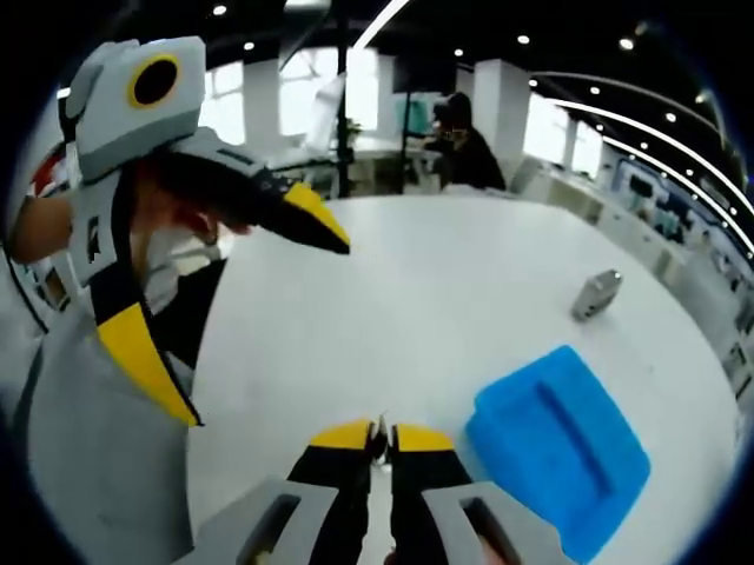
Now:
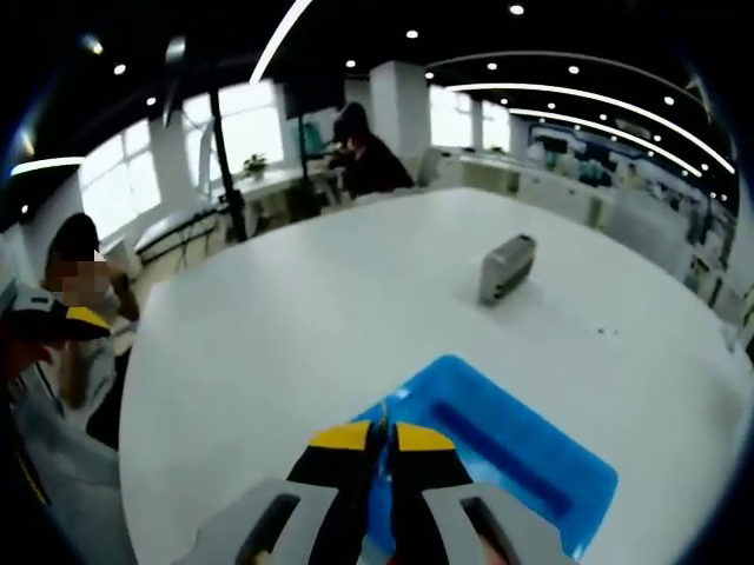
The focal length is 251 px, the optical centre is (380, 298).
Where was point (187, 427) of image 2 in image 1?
[301, 360]
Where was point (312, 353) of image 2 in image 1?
[441, 318]
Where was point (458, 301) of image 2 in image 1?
[556, 309]
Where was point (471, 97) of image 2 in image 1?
[569, 114]
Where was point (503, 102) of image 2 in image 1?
[599, 129]
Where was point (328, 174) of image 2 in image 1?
[423, 155]
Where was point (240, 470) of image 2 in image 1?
[364, 410]
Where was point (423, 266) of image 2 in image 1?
[529, 270]
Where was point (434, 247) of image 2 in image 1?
[536, 256]
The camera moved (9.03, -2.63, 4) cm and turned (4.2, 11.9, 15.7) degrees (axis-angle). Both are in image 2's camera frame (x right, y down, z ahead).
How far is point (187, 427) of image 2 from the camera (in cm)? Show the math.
Same point in image 1: (301, 360)
Lens distortion: too large to triangulate
Estimated depth: about 17.0 cm
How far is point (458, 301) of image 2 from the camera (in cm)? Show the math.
Same point in image 1: (556, 309)
Lens distortion: too large to triangulate
Estimated depth: about 31.4 cm
